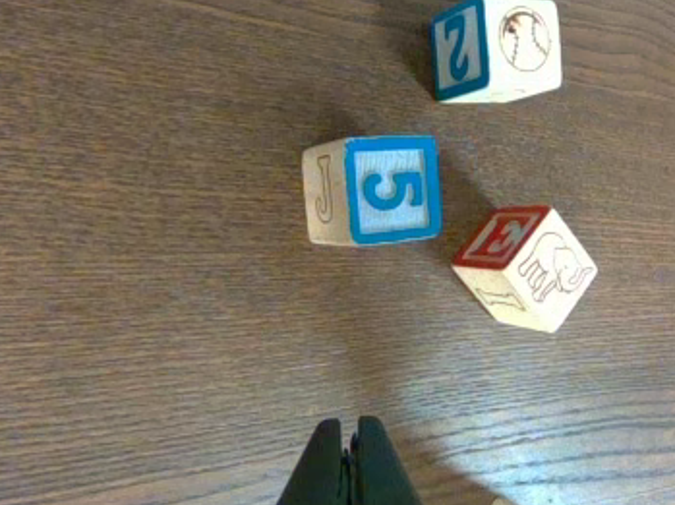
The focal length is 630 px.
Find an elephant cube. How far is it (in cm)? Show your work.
Pixel: (528, 269)
Endpoints: (485, 224), (572, 311)
Size in pixels = sqrt((572 - 485)**2 + (311 - 224)**2) = 123 px
Physical size ~ 4.1 cm
Depth = focal length * physical size / size in pixels = 630 * 4.1 / 123 = 21.0 cm
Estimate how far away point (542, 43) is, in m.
0.205
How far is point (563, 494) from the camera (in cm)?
25.1
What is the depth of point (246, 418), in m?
0.192
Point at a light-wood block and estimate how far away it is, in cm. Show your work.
Pixel: (498, 31)
Endpoints: (434, 51), (560, 45)
Size in pixels = sqrt((560 - 434)**2 + (51 - 45)**2) = 126 px
Physical size ~ 4.1 cm
Depth = focal length * physical size / size in pixels = 630 * 4.1 / 126 = 20.5 cm
